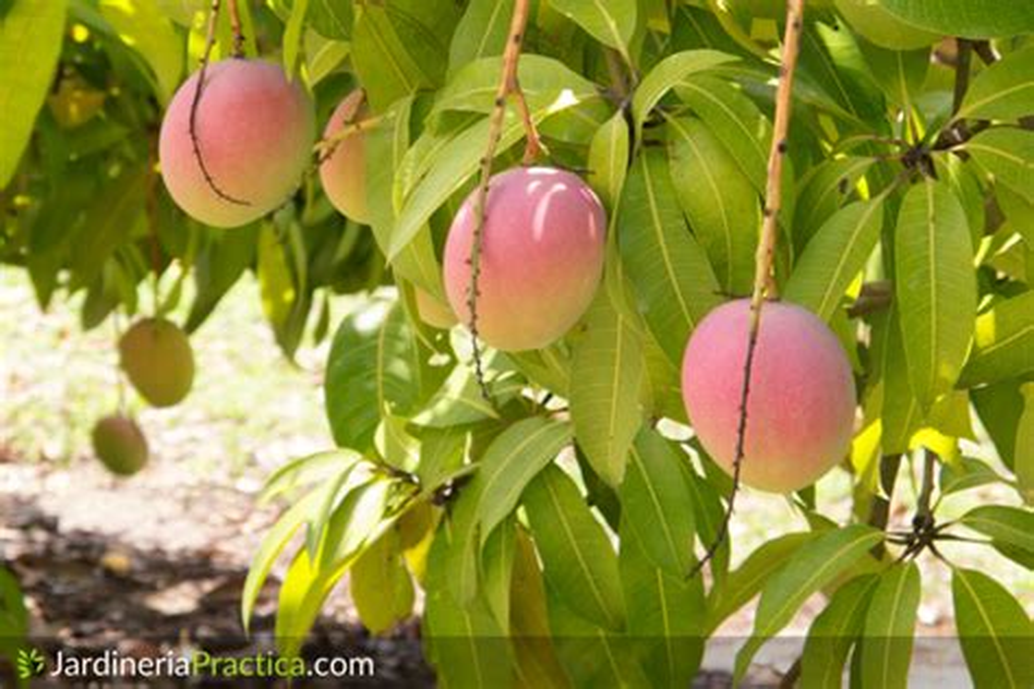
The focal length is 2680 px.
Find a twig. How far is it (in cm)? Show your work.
Pixel: (153, 232)
Edge pixels: (151, 151), (155, 315)
Apparent size = sqrt((155 - 151)**2 + (315 - 151)**2) = 164 px
Actual size ~ 16.9 cm
Depth = focal length * actual size / apparent size = 2680 * 16.9 / 164 = 276.2 cm
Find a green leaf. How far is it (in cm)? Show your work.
Pixel: (934, 288)
Edge pixels: (930, 179), (932, 404)
Apparent size = sqrt((932 - 930)**2 + (404 - 179)**2) = 225 px
Actual size ~ 12.8 cm
Depth = focal length * actual size / apparent size = 2680 * 12.8 / 225 = 152.5 cm
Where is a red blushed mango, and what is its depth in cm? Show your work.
Pixel: (777, 393)
Edge pixels: (718, 308), (819, 476)
Apparent size = sqrt((819 - 718)**2 + (476 - 308)**2) = 196 px
Actual size ~ 9.9 cm
Depth = focal length * actual size / apparent size = 2680 * 9.9 / 196 = 135.4 cm
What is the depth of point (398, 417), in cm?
207.8
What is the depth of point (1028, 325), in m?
1.660
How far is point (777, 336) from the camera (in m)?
1.353
